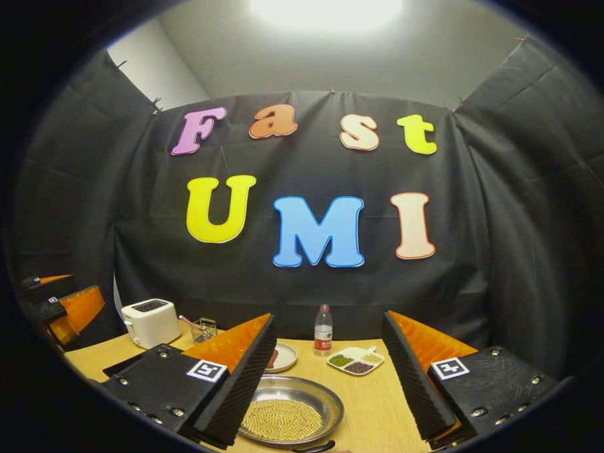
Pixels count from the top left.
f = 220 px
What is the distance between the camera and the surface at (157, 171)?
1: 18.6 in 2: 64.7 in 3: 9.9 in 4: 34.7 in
4
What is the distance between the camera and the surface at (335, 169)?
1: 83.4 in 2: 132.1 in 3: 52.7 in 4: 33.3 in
4
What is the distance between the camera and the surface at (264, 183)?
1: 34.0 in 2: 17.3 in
1
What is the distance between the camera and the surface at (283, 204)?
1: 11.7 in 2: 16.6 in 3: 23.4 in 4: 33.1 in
4
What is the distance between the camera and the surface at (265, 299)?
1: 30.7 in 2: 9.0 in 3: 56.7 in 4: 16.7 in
1
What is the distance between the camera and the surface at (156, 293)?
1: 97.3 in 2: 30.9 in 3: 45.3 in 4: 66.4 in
2
